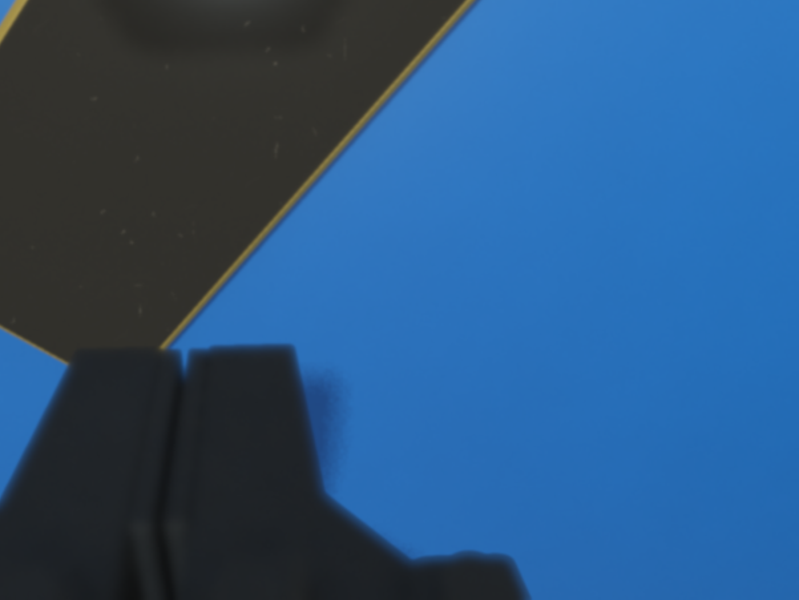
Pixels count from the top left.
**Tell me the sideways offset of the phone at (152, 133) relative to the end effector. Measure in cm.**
Left by 2.0 cm

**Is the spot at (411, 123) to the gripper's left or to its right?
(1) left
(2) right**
(2) right

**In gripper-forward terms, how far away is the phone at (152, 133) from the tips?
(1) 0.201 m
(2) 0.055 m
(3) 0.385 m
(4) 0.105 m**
(4) 0.105 m

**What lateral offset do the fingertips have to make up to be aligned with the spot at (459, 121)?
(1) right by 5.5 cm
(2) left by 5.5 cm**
(1) right by 5.5 cm

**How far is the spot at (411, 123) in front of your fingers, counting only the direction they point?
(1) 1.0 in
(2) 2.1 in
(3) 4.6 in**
(3) 4.6 in

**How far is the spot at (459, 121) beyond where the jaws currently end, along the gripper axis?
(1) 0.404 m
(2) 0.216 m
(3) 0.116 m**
(3) 0.116 m

